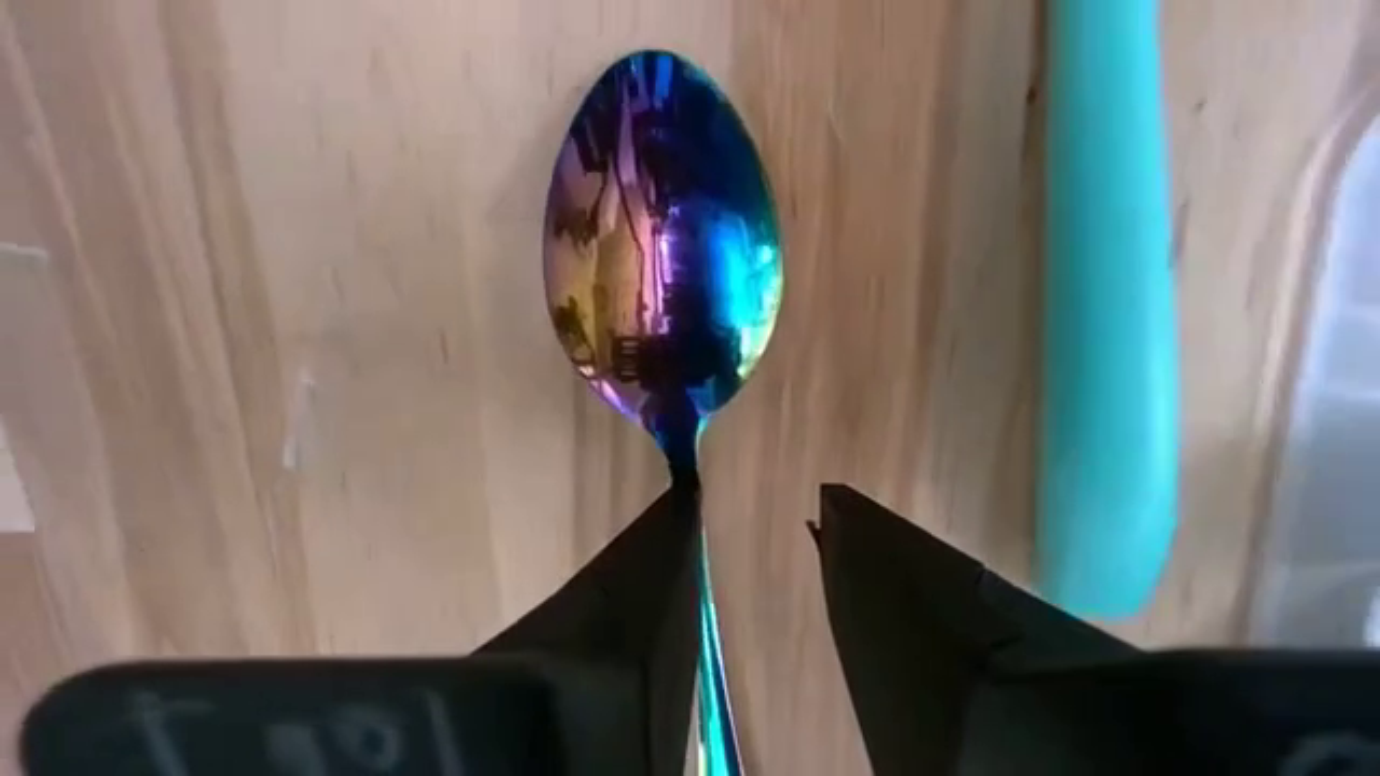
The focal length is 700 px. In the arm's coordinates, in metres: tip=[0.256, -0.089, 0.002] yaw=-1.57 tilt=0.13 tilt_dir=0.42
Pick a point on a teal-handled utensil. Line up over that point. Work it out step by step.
Teal-handled utensil: at (1105, 302)
Going straight down, the gripper lands at: (767, 472)
Gap right in the image ~ 0.049 m
Gap up in the image ~ 0.031 m
Image right, in the arm's axes = (cos(yaw), sin(yaw)) = (cos(-1.57), sin(-1.57)) = (0.001, -1.000)
Image up, in the arm's axes = (-sin(yaw), cos(yaw)) = (1.000, 0.001)
Move = gap right * image right + gap up * image up = 0.049 * (0.001, -1.000) + 0.031 * (1.000, 0.001) = (0.031, -0.049) m
Goal = tip + move = (0.256, -0.089) + (0.031, -0.049) = (0.287, -0.138) m
Distance to move = sqrt(0.031**2 + (-0.049)**2) = 0.058 m
Already lined up (within 0.02 m)? 0.058 >= 0.02, so no
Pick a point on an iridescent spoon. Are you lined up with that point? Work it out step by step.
Iridescent spoon: at (663, 238)
Going straight down, the gripper lands at: (767, 472)
Gap right in the image ~ -0.017 m
Gap up in the image ~ 0.041 m
Image right, in the arm's axes = (cos(yaw), sin(yaw)) = (cos(-1.57), sin(-1.57)) = (0.001, -1.000)
Image up, in the arm's axes = (-sin(yaw), cos(yaw)) = (1.000, 0.001)
Move = gap right * image right + gap up * image up = -0.017 * (0.001, -1.000) + 0.041 * (1.000, 0.001) = (0.041, 0.017) m
Goal = tip + move = (0.256, -0.089) + (0.041, 0.017) = (0.297, -0.072) m
Distance to move = sqrt(0.041**2 + 0.017**2) = 0.044 m
Lined up (within 0.02 m)? 0.044 >= 0.02, so no
